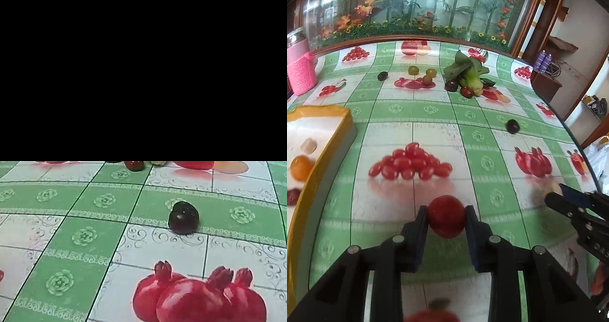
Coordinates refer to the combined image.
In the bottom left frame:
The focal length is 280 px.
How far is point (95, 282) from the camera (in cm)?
19.4
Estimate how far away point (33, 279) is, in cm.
20.4
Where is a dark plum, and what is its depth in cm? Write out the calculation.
Pixel: (183, 217)
Edge pixels: (168, 215), (199, 221)
Size in the image = √((199 − 168)² + (221 − 215)²) = 32 px
True size ≈ 2.4 cm
Depth = focal length × true size ÷ size in the image = 280 × 2.4 ÷ 32 = 21.0 cm
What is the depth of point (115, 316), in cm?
17.5
